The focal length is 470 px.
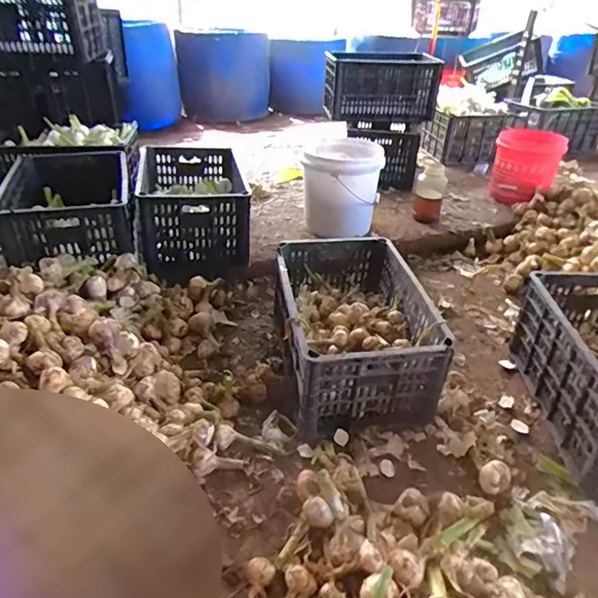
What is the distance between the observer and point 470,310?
1.308m

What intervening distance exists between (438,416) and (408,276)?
30.9cm

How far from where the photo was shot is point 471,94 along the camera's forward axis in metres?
2.044

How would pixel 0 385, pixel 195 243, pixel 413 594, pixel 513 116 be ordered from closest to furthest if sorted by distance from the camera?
pixel 413 594, pixel 0 385, pixel 195 243, pixel 513 116

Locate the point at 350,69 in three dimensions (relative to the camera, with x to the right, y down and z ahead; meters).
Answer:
(0.186, -0.835, 1.699)

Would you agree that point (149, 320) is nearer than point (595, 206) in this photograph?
Yes

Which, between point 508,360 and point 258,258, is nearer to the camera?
point 508,360

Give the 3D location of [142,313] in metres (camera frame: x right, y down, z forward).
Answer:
(-0.349, 0.033, 1.042)

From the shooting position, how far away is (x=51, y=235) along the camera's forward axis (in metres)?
1.021

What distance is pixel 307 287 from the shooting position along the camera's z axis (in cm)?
119.0

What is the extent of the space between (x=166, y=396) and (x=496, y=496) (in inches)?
25.04

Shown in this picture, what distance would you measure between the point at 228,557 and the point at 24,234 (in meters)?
0.802

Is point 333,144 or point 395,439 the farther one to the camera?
point 333,144

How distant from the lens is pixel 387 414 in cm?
94.2

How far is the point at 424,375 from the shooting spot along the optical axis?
2.953 feet

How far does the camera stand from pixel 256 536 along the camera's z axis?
77.0 cm

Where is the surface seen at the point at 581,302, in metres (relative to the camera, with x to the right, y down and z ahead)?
(0.671, 0.008, 1.106)

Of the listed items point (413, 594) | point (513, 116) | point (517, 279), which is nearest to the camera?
point (413, 594)

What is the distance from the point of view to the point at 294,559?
72.0 centimetres

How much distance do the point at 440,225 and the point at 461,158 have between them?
2.086 feet

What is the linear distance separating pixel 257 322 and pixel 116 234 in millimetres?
399

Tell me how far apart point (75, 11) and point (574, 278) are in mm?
1560

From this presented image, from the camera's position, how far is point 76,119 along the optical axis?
4.631 ft
